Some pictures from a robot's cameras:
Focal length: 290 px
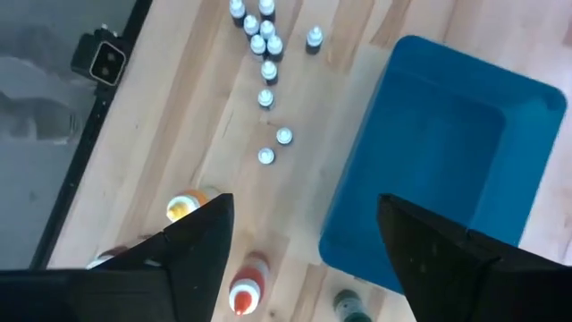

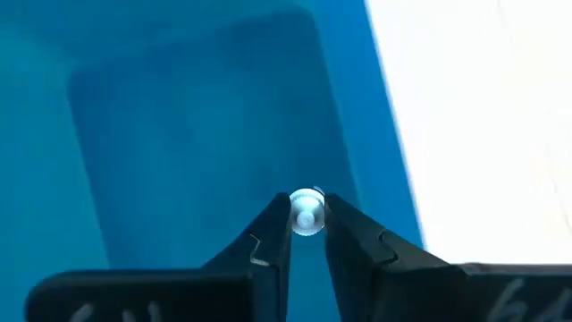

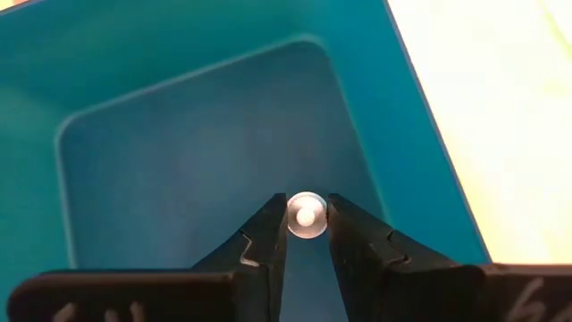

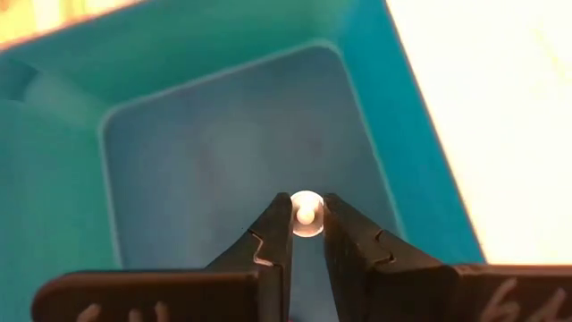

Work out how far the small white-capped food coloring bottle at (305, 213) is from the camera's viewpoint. 0.103 meters
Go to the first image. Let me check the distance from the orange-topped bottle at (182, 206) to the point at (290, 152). 0.149 meters
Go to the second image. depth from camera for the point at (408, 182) 0.177 meters
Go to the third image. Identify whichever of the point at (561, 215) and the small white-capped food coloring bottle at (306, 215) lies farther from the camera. the point at (561, 215)
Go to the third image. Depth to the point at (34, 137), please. 0.157 meters
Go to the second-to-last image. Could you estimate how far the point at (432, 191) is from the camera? 0.097 meters
